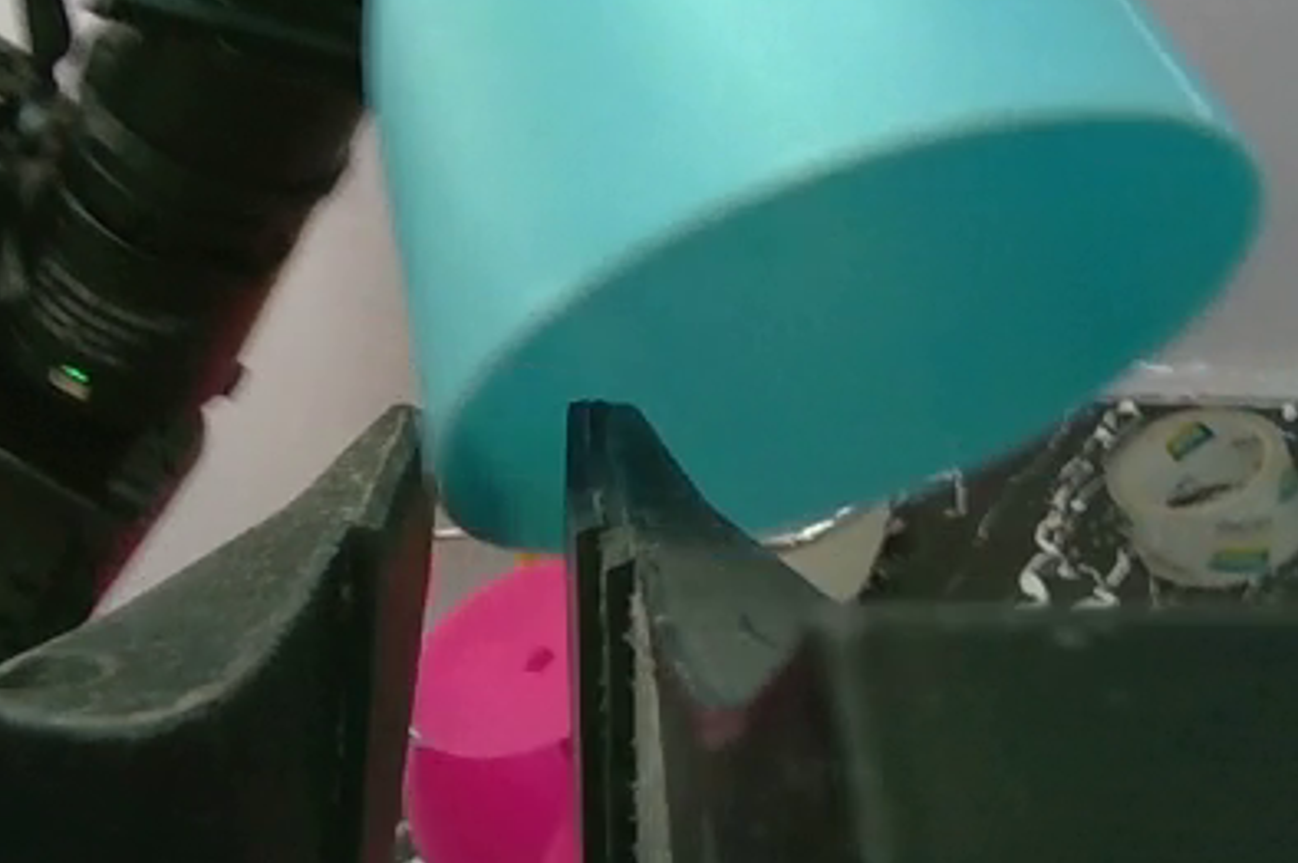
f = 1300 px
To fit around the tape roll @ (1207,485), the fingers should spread 3 inches.
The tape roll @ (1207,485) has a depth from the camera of 29 inches.
